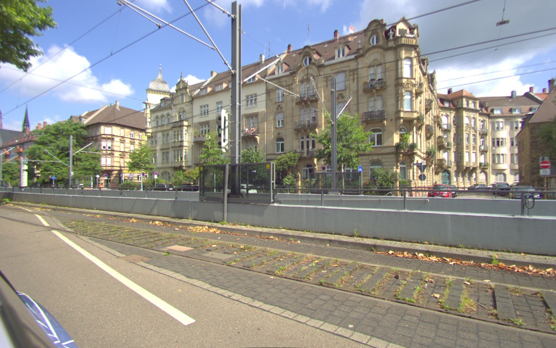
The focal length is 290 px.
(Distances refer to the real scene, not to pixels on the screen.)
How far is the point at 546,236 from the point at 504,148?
74890mm

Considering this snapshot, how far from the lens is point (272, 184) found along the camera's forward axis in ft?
27.0

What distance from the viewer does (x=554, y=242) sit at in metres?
4.89

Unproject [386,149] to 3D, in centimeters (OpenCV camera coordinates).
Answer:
(1260, -259, 3217)

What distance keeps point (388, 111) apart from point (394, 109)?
64cm

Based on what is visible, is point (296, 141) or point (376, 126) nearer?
point (376, 126)

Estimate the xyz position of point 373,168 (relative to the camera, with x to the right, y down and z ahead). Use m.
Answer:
(11.46, -0.50, 33.28)

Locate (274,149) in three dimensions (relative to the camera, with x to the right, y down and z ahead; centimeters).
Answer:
(15, -320, 4110)

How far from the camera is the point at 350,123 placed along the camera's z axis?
24.3m

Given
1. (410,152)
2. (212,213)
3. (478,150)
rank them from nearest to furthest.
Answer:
(212,213) < (410,152) < (478,150)

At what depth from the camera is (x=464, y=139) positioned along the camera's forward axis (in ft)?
196

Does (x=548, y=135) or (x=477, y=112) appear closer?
(x=548, y=135)

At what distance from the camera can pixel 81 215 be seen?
45.3 ft

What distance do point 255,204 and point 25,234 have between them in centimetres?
699

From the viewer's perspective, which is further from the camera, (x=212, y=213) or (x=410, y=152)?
(x=410, y=152)

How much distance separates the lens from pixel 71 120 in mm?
79030

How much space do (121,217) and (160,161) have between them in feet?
156

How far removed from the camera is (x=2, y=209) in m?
18.3

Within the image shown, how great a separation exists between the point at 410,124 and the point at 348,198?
21.4 metres

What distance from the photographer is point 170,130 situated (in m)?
54.7

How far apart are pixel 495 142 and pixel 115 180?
88.8m

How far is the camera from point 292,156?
3698 cm

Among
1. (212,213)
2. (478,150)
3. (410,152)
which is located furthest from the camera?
(478,150)
